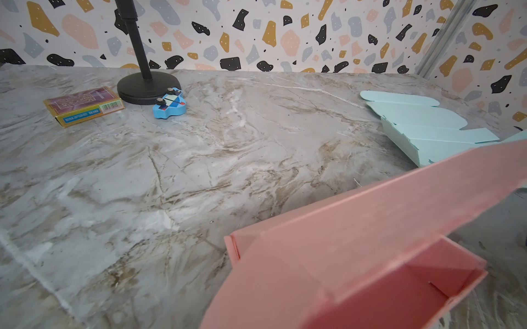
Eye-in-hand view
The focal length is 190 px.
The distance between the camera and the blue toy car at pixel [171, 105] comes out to 31.8cm.
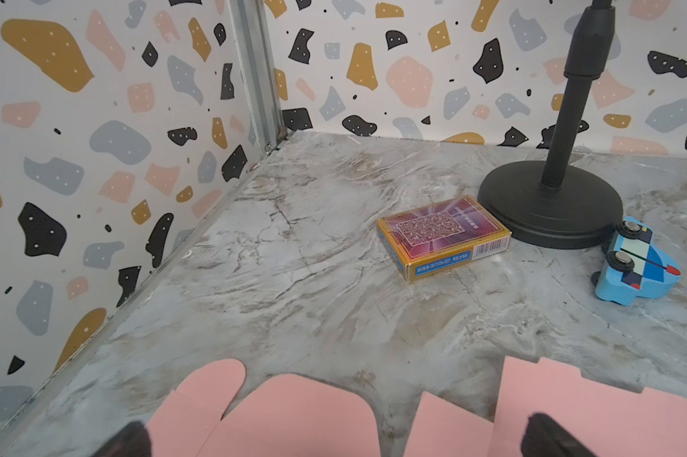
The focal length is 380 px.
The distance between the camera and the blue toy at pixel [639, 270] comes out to 25.3cm.
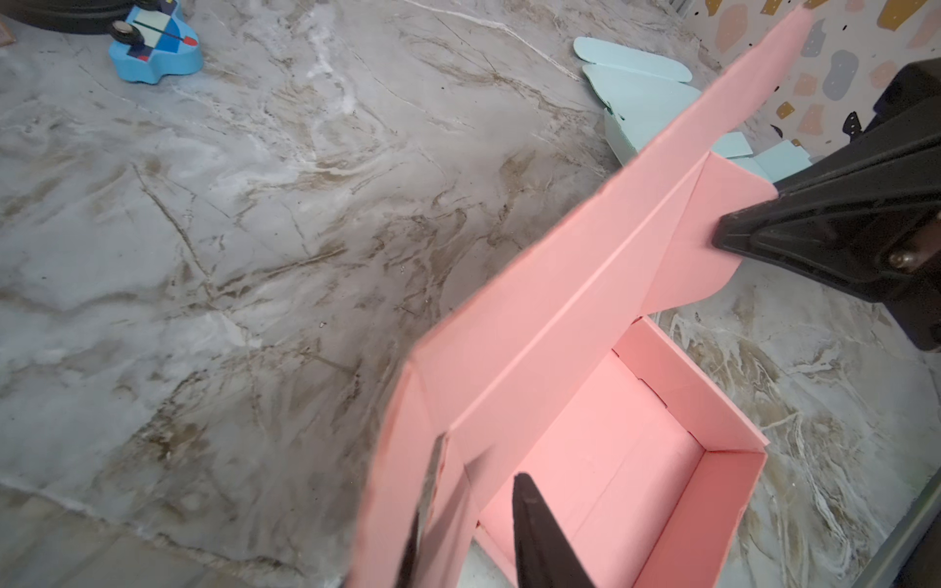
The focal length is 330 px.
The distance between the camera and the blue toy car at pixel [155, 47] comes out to 22.9cm.
